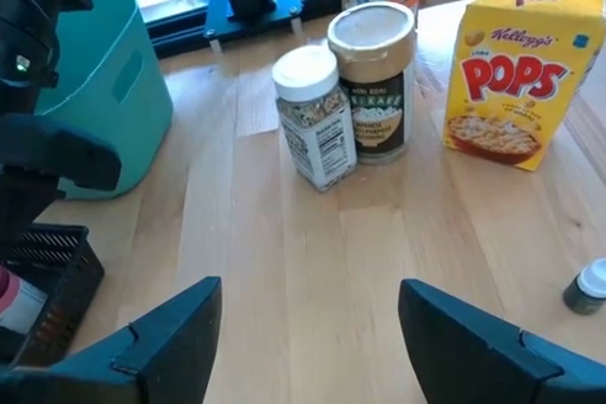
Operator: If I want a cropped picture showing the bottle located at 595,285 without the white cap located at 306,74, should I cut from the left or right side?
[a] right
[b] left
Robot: [b]
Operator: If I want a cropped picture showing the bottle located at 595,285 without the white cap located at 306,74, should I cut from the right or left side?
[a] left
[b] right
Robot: [a]
